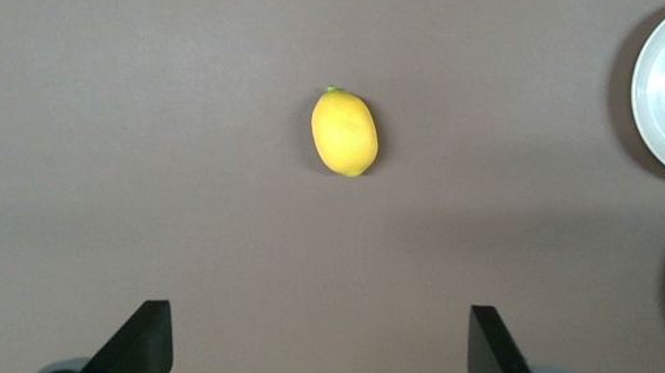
(1) How much reach is still needed along the approach axis to get level with the lemon near 345,131 in cm?
Solution: Still 32.2cm.
(2) Tell me whether the lemon near 345,131 is above or below the gripper axis in the wrist view, and how far. Give it in cm.
Solution: A correction of 4.1cm up.
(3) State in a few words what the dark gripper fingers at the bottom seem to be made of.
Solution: Black plastic or rubber
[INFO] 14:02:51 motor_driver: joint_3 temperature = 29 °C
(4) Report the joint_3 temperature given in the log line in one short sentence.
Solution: The joint_3 temperature is 29 °C.
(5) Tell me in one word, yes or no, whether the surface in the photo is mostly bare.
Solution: Yes
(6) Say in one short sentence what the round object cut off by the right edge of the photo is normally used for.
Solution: It looks like a dish, which is normally used for holding food.
